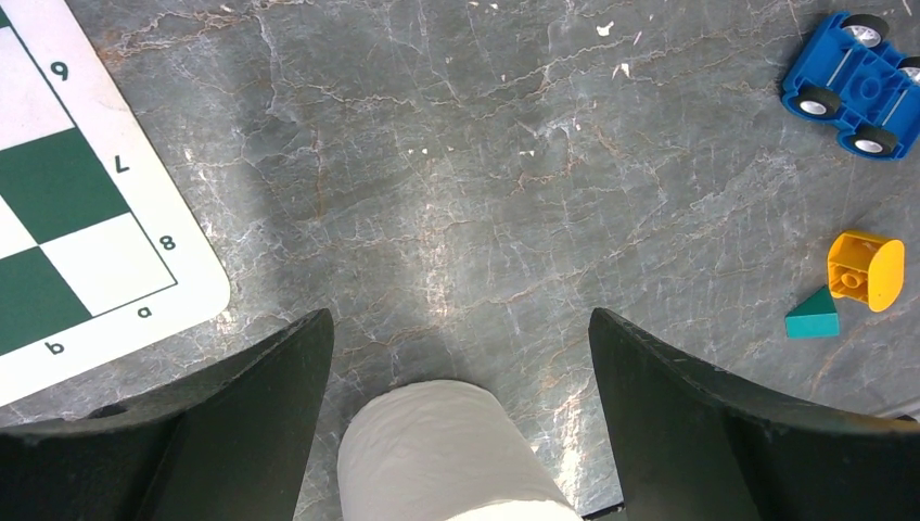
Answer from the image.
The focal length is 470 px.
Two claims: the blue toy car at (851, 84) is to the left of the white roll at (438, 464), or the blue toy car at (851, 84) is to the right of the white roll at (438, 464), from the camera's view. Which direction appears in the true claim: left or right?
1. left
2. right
2

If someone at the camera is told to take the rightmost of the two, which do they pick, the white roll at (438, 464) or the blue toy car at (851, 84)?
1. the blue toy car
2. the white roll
1

